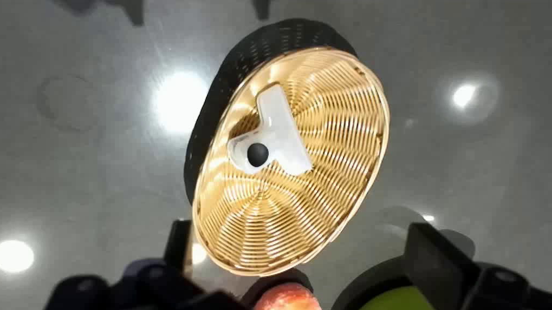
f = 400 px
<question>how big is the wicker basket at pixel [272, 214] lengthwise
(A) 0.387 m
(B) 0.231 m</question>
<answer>B</answer>
